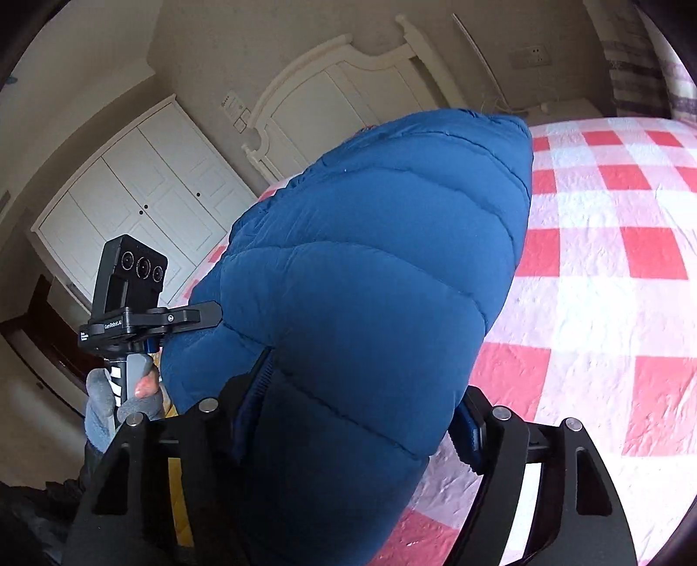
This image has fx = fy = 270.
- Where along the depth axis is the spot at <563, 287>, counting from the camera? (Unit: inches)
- about 5.9 inches
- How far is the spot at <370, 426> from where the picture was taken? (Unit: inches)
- about 3.0 inches
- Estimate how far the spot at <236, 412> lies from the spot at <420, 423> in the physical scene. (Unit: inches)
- about 2.3 inches
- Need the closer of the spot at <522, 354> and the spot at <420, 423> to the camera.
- the spot at <420, 423>
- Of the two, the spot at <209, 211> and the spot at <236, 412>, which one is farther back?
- the spot at <209, 211>
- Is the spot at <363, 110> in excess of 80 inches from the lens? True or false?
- false
